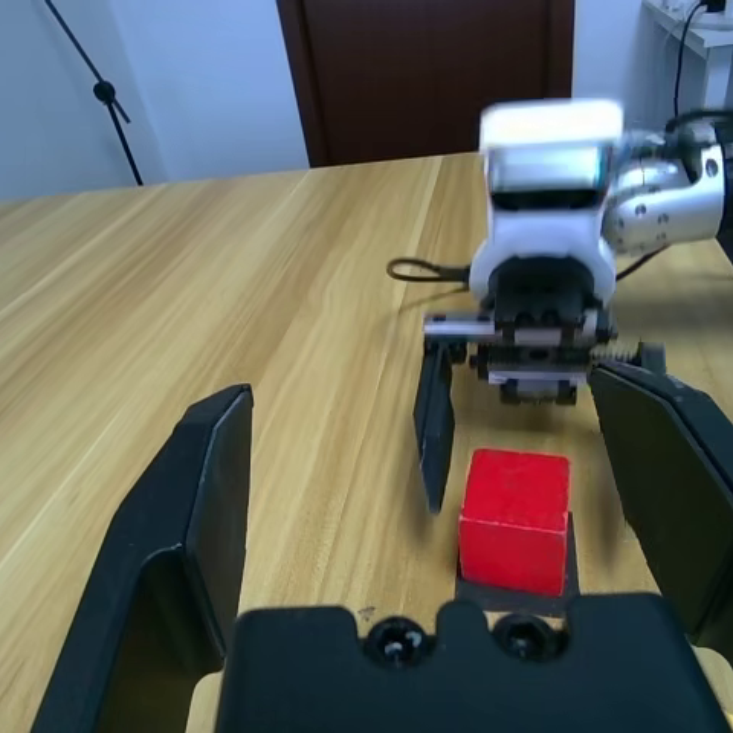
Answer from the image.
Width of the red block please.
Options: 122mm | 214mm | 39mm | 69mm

39mm

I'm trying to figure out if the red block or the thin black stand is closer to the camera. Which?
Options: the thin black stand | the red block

the red block

